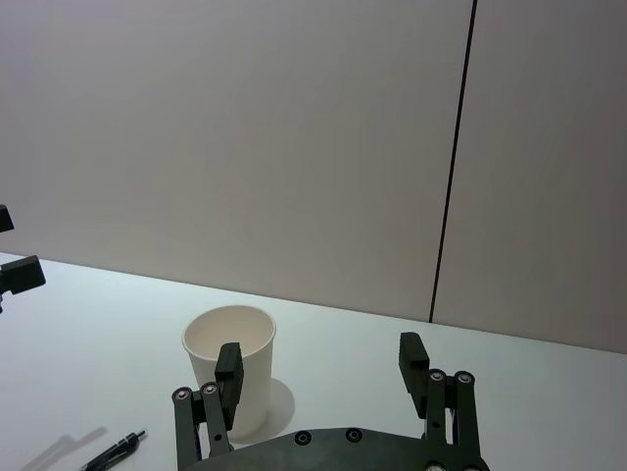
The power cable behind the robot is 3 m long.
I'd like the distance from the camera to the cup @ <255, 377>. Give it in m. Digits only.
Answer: 0.369
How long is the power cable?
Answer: The power cable is 3 m long.
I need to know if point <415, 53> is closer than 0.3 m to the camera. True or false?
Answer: False
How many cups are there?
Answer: There is one cup.
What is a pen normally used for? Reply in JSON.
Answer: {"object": "pen", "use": "writing"}
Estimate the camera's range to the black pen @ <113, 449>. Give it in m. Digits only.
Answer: 0.391
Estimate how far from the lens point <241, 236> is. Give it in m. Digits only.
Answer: 0.629
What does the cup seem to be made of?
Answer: The cup seems to be made of paper or plastic.
